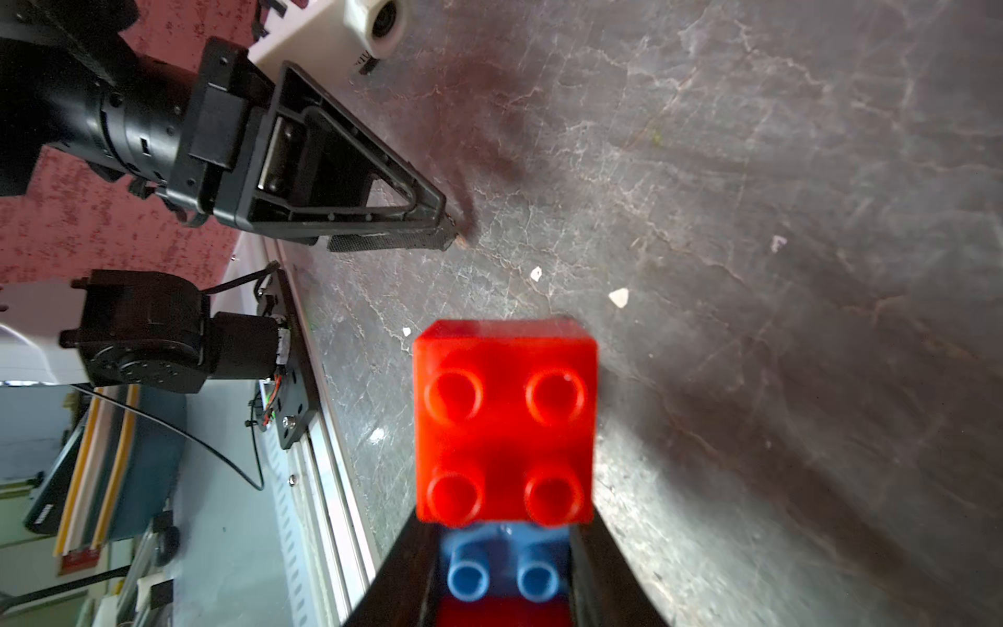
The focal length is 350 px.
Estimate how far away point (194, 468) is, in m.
0.555
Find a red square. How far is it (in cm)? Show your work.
Location: (506, 377)
Edge pixels: (415, 423), (594, 422)
Size in pixels = √((594 - 415)² + (423 - 422)²) = 179 px
Real size ≈ 3.1 cm
Depth = focal length × real size / size in pixels = 350 × 3.1 / 179 = 6.1 cm
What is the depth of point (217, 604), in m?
0.420
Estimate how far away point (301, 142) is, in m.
0.151
